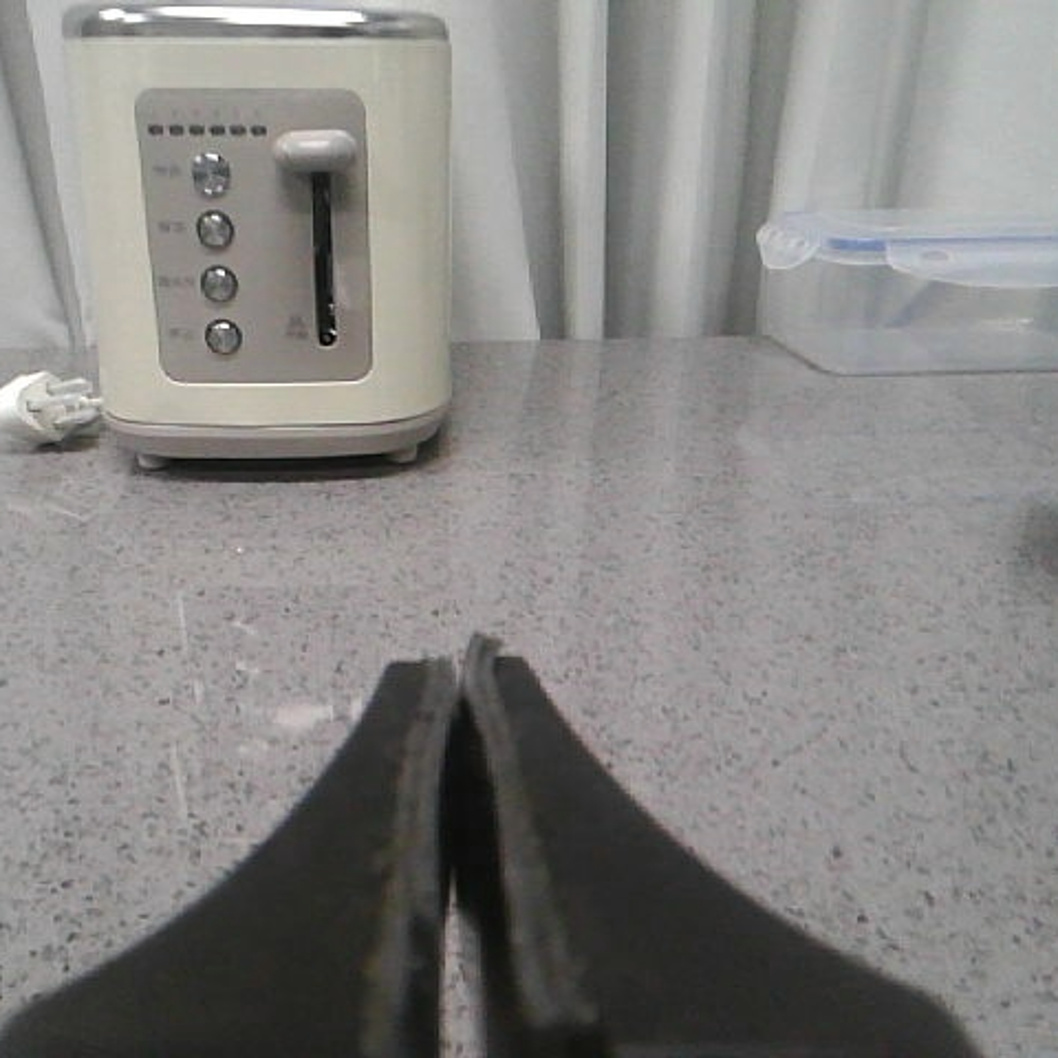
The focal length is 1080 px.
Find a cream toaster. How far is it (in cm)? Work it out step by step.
Position in the image: (263, 144)
Edge pixels: (86, 236), (445, 233)
Span in pixels = √((445 - 86)² + (236 - 233)²) = 359 px
True span ≈ 14.0 cm
Depth = focal length · true span / span in pixels = 1080 · 14.0 / 359 = 42.1 cm
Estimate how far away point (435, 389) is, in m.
0.458
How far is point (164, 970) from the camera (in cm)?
6.3
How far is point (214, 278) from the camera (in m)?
0.414
